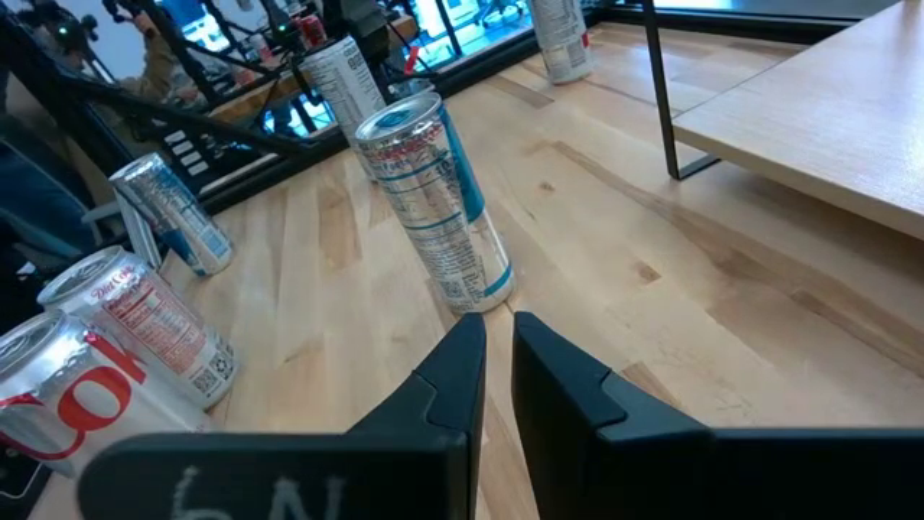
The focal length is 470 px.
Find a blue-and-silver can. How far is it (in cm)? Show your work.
Position in the image: (146, 181)
Edge pixels: (156, 232), (193, 198)
Span in pixels = sqrt((193 - 156)^2 + (232 - 198)^2) = 50 px
Real span: about 5.2 cm
Depth = focal length * real span / span in pixels = 470 * 5.2 / 50 = 48.9 cm
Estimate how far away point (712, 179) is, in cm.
31.2
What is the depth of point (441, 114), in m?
0.249
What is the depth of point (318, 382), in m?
0.303
